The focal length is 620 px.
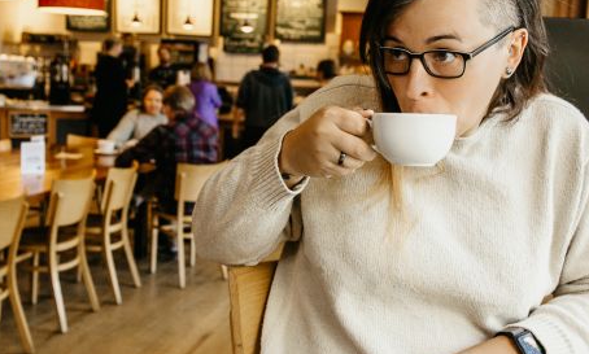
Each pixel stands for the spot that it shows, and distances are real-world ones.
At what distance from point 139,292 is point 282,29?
6.45m

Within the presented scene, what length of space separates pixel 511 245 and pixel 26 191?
2.83m

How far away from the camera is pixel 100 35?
10240mm

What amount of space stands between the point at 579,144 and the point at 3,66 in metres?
9.60

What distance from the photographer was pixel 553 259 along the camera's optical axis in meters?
1.10

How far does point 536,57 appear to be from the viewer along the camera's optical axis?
3.65 feet

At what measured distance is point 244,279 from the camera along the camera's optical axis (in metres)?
1.16

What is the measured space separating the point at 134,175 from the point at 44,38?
739 centimetres

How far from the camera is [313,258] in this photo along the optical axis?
1115 millimetres

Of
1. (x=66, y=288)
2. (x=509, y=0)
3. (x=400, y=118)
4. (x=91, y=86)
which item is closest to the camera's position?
(x=400, y=118)

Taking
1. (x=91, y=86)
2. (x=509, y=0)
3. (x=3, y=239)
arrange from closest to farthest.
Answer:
(x=509, y=0), (x=3, y=239), (x=91, y=86)

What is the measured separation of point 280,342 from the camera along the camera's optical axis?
1173mm

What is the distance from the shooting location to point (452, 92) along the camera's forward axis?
3.25ft

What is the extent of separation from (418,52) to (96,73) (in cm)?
648

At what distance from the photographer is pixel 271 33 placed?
31.6 ft

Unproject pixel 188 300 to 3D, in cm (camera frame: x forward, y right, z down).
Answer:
(394, -66, 76)

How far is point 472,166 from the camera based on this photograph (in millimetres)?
1090

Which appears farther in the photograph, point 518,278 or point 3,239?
point 3,239

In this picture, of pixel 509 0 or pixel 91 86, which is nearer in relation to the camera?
pixel 509 0

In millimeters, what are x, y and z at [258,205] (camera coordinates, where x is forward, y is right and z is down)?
(1035, -59, 47)

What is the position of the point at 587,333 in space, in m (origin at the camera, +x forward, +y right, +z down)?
(0.99, 0.46, 0.25)

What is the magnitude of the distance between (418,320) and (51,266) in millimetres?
2737

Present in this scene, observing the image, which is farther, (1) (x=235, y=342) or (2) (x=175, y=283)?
(2) (x=175, y=283)
